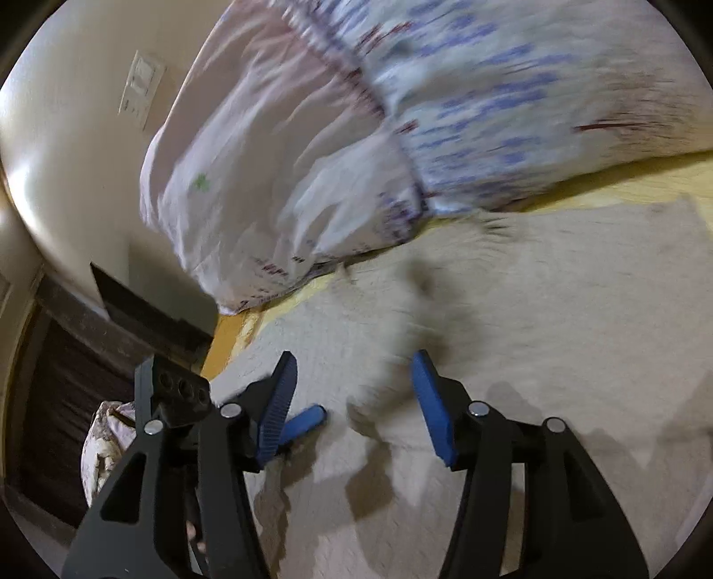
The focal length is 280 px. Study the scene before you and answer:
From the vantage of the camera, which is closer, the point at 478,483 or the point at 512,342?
the point at 478,483

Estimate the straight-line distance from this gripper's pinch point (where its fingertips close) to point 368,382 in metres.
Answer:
0.10

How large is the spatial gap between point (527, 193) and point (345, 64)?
205mm

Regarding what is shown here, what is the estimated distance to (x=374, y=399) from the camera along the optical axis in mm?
207

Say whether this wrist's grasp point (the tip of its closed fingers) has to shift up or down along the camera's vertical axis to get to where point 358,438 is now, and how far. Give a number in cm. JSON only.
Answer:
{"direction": "down", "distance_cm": 8.0}

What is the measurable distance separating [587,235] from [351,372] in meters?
0.23

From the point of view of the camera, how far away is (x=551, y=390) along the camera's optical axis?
0.390ft

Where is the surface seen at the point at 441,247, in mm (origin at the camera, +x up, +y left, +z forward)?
(41, -80, 244)

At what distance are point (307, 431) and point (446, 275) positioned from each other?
0.622ft

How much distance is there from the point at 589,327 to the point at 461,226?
0.15 m

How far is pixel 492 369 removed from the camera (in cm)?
15.4

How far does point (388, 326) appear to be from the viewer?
0.24 m

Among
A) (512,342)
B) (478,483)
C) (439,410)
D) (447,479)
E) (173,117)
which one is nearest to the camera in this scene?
(478,483)

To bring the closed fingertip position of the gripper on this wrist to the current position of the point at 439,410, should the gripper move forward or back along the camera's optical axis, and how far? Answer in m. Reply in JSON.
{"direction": "back", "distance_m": 0.047}

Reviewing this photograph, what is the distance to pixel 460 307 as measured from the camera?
200 millimetres

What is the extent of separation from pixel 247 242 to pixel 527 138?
1.155 feet

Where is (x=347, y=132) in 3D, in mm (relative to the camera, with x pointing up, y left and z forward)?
(161, 9, 246)

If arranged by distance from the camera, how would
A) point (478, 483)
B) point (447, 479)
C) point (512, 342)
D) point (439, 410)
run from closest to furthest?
point (478, 483), point (439, 410), point (447, 479), point (512, 342)

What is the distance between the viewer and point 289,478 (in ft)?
0.70

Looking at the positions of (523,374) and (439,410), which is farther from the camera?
(523,374)

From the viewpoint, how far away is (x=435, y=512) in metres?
0.12

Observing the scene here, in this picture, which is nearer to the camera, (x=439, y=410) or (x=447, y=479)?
(x=439, y=410)

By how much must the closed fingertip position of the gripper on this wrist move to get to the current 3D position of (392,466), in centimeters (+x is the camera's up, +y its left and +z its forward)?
(-8.5, -2.4, 3.2)

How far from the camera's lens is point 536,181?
0.573 ft

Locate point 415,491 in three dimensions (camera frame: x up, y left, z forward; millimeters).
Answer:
(-129, -38, 139)

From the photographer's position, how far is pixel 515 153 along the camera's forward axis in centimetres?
16.3

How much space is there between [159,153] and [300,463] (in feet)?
1.38
